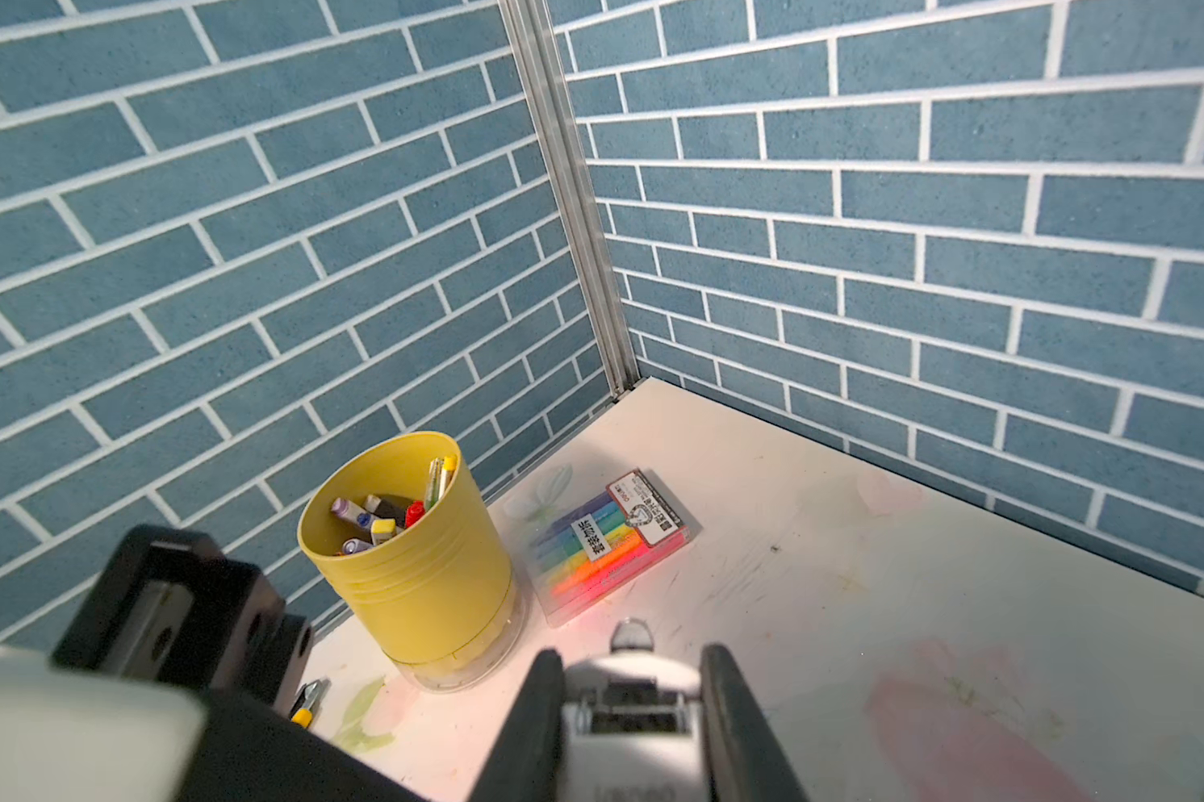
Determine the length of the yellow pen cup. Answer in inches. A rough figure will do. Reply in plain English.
The actual length of the yellow pen cup is close to 7 inches.

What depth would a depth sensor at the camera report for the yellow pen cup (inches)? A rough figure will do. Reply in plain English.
The yellow pen cup is at a depth of 15 inches.

